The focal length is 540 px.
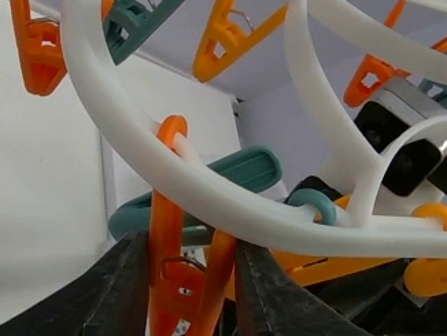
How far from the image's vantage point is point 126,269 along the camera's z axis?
110 millimetres

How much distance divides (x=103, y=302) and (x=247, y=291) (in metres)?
0.03

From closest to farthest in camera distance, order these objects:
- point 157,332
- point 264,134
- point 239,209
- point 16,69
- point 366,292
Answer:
point 239,209 < point 157,332 < point 366,292 < point 16,69 < point 264,134

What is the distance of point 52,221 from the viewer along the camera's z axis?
0.57m

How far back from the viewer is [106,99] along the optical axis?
125 mm

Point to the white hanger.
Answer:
(312, 80)

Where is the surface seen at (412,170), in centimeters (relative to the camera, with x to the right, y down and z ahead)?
(8.4, 0.1, 24.2)

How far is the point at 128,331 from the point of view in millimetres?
103

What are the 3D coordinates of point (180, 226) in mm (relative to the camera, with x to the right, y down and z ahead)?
(-11, 15, 138)

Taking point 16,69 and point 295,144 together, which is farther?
point 295,144

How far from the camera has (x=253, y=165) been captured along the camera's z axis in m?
0.17

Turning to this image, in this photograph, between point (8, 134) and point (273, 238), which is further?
point (8, 134)

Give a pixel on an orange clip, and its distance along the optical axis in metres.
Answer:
(168, 288), 0.143 metres

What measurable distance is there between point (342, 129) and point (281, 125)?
2.872 ft

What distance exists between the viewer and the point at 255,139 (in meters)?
1.05

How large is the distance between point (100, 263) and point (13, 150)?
0.48 meters

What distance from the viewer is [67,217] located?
586mm

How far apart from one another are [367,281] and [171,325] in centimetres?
11.2

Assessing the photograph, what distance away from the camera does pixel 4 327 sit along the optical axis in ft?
0.27
